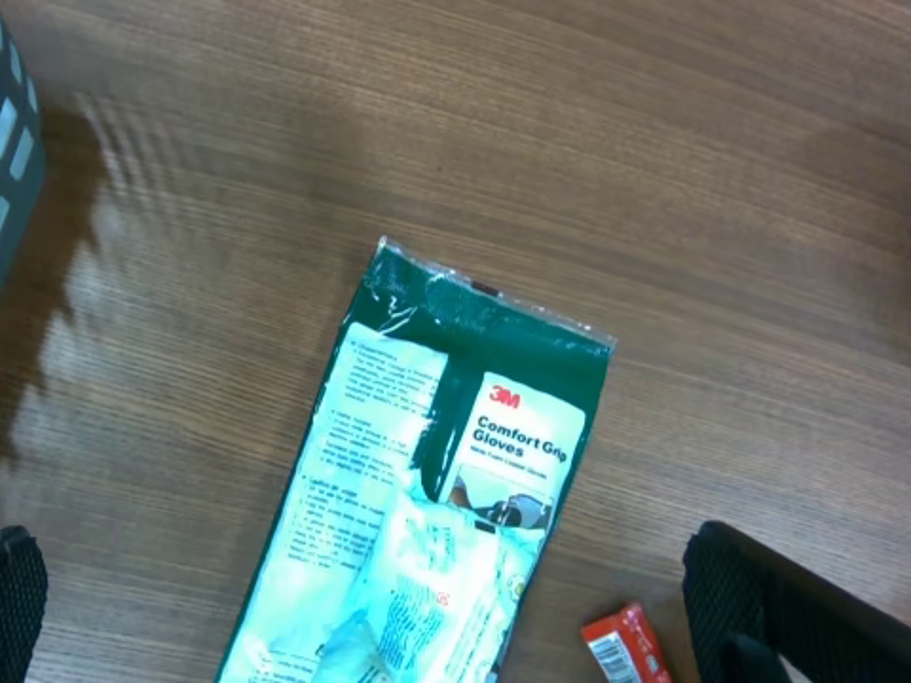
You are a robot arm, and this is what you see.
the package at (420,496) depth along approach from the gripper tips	14 centimetres
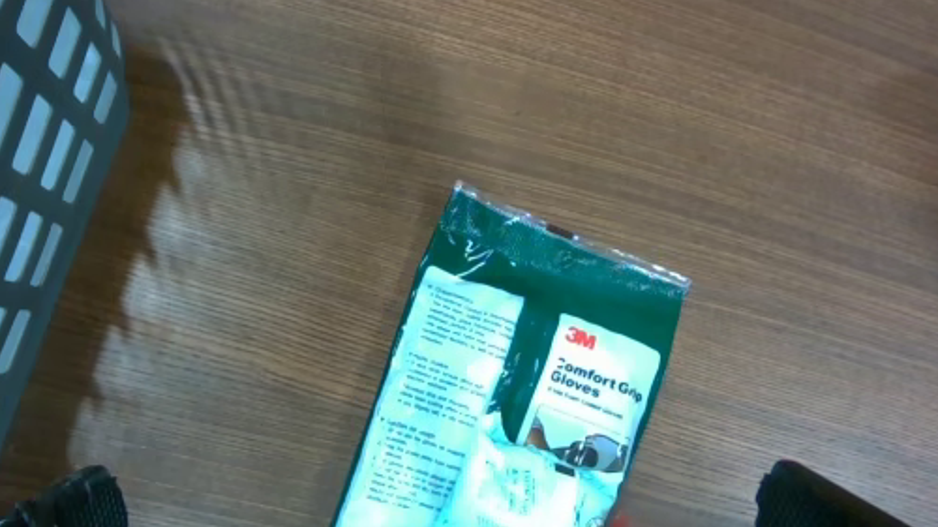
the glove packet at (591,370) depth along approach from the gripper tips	18 centimetres
